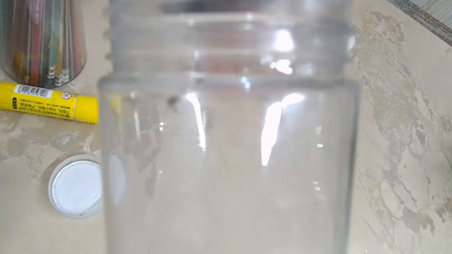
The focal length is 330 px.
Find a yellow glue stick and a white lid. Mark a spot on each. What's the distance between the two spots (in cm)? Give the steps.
Yellow glue stick: at (22, 98), depth: about 30.9 cm
White lid: at (74, 189), depth: about 30.6 cm
Gap across the image: about 9.4 cm
Depth gap = 30.9 - 30.6 = 0.3 cm
Distance = sqrt(gap across the image^2 + depth gap^2) = sqrt(9.4^2 + 0.3^2) = 9.4 cm
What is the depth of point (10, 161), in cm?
30.3
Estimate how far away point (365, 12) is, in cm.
56.6
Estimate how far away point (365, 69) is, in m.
0.50
